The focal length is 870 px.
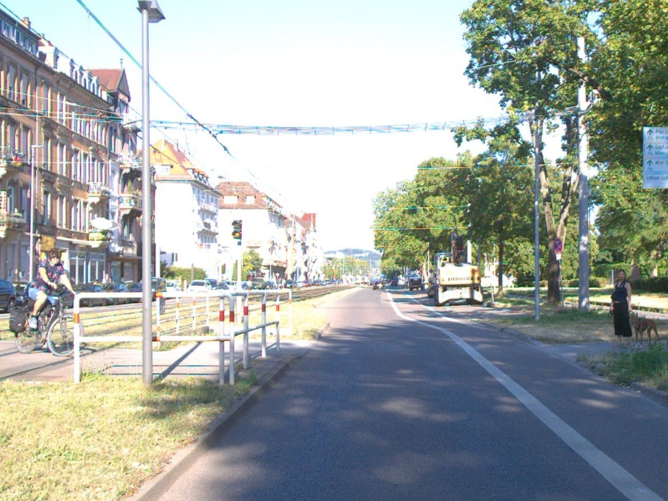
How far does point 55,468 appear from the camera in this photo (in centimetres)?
615

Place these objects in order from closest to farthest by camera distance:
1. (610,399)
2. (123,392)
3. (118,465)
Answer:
1. (118,465)
2. (123,392)
3. (610,399)

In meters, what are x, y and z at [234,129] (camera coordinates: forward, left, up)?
(33.43, 3.72, 4.34)

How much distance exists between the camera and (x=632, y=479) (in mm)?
6606

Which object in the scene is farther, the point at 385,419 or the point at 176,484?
the point at 385,419

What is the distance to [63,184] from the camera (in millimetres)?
65222

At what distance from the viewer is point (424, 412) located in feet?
33.2

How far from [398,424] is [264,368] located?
4.77m

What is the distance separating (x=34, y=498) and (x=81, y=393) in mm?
5074

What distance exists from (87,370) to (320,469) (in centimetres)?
728

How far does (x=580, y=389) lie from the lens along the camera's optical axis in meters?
12.1

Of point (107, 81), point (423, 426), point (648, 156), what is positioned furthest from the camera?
point (107, 81)

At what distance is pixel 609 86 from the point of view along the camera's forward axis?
76.0 feet

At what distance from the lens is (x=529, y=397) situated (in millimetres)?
11242

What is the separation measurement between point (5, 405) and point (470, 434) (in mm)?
4869

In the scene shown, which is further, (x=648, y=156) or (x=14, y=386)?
(x=648, y=156)

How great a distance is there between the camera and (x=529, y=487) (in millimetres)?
6396

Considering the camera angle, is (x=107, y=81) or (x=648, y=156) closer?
(x=648, y=156)

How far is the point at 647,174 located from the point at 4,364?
11149 mm

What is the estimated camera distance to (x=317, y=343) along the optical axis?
2004cm

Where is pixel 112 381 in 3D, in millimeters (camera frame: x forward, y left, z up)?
(11216, 2778, -1579)

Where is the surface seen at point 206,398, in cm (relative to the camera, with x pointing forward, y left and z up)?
(983, 141, -158)

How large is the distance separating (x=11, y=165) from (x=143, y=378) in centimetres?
4813
